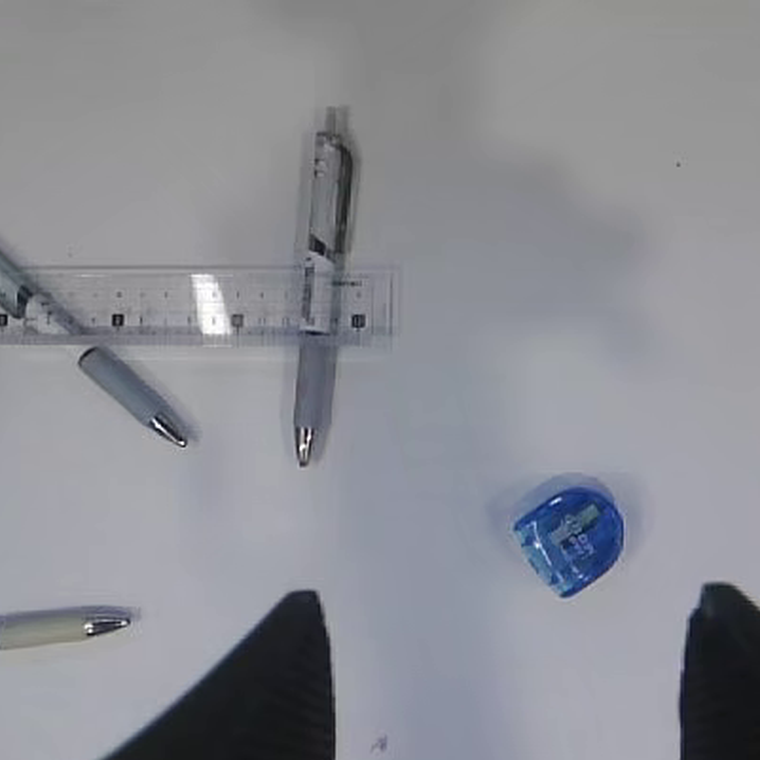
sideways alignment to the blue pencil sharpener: 3.1 centimeters to the right
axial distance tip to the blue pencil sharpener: 20.9 centimeters
